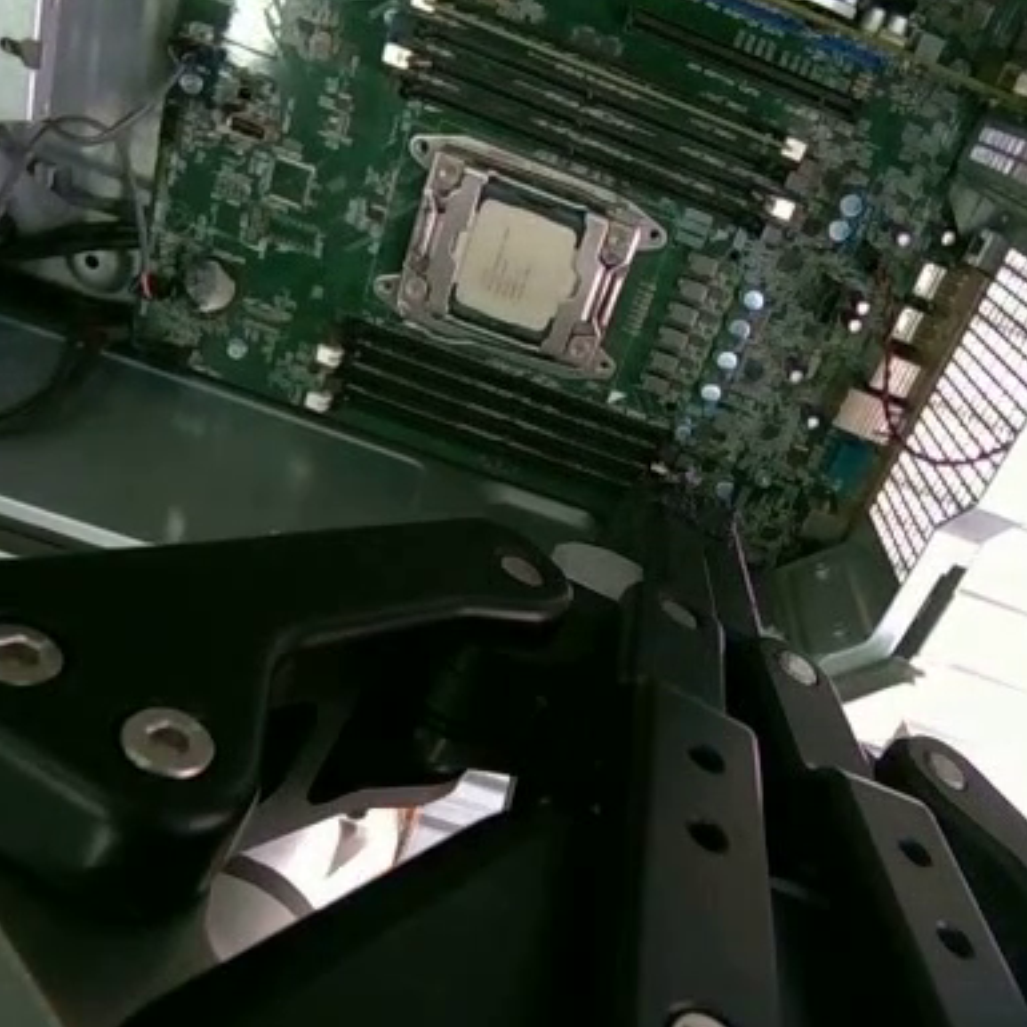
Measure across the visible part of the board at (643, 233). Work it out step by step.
Physical size ≈ 29.6 cm
Edges: (161, 166), (919, 272)
Size in pixels = √((919 - 161)² + (272 - 166)²) = 765 px
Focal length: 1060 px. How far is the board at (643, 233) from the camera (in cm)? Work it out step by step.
Depth = focal length · physical size / size in pixels = 1060 · 29.6 / 765 = 41.0 cm
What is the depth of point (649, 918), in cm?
7.3
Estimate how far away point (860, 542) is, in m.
0.413
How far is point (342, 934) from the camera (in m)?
0.072
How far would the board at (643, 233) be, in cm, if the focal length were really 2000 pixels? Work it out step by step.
Depth = focal length · physical size / size in pixels = 2000 · 29.6 / 765 = 77.4 cm
